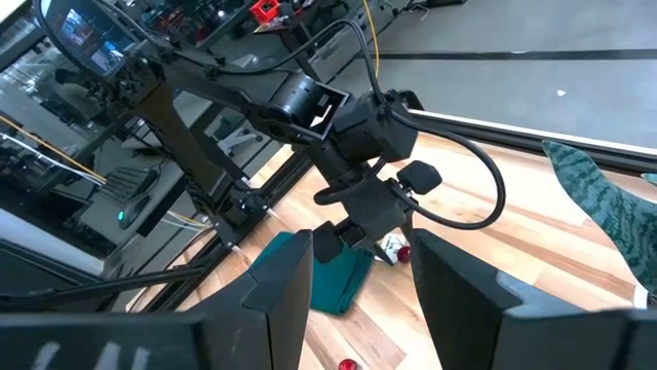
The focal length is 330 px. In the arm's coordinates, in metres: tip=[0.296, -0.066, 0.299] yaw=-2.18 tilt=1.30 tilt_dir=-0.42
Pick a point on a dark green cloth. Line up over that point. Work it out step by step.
Dark green cloth: pixel (339, 276)
Where the gripper would land: below the image
Error right in the image ≈ -0.192 m
Error up in the image ≈ 0.227 m
Image right, in the arm's axes = (cos(yaw), sin(yaw)) = (cos(-2.18), sin(-2.18)) = (-0.572, -0.820)
Image up, in the arm's axes = (-sin(yaw), cos(yaw)) = (0.820, -0.572)
Move = error right × image right + error up × image up = -0.192 × (-0.572, -0.820) + 0.227 × (0.820, -0.572) = (0.296, 0.028) m
New position = tip + move = (0.296, -0.066) + (0.296, 0.028) = (0.592, -0.038) m
Distance to move = √(0.296² + 0.028²) = 0.297 m
Lined up to begin with (within 0.02 m)? 0.297 ≥ 0.02, so no
